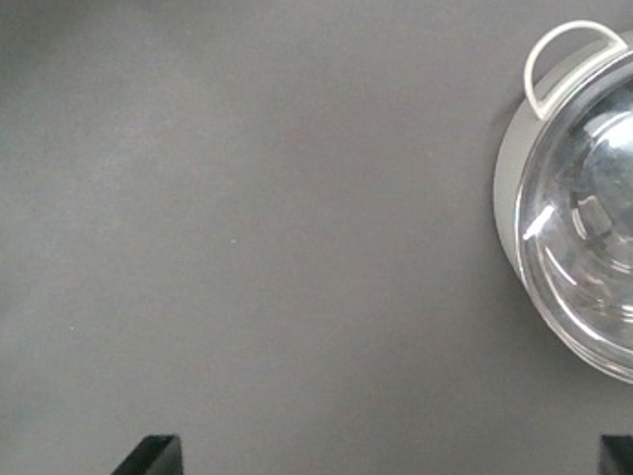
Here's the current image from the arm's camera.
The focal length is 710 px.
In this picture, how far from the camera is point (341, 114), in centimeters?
57.4 centimeters or so.
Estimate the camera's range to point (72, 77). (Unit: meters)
Estimated at 0.597 meters.
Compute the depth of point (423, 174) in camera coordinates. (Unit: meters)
Roughly 0.576 meters.
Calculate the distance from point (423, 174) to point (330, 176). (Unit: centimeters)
Straight line: 7.7 centimeters.
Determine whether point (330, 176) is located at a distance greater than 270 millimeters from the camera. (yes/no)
Yes.
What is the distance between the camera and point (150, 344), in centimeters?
Roughly 64.6 centimeters.
